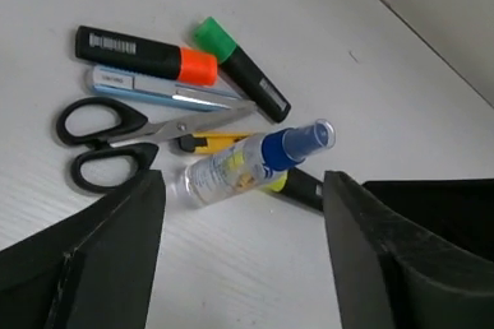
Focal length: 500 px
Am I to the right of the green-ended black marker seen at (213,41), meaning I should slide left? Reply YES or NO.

YES

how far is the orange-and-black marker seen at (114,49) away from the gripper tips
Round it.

About 0.22m

